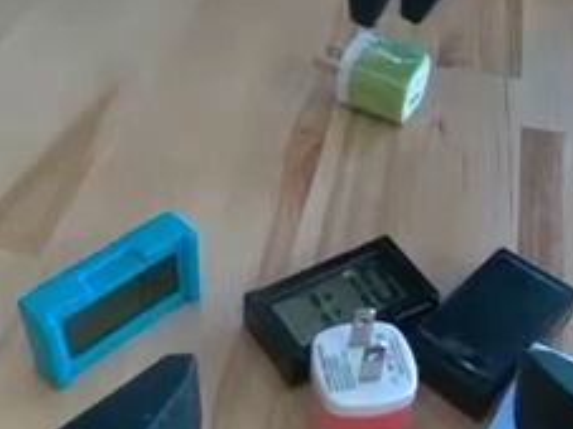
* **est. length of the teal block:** 6.5 cm
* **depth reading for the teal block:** 27.1 cm
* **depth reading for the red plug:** 24.0 cm
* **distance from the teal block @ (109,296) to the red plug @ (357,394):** 8.9 cm
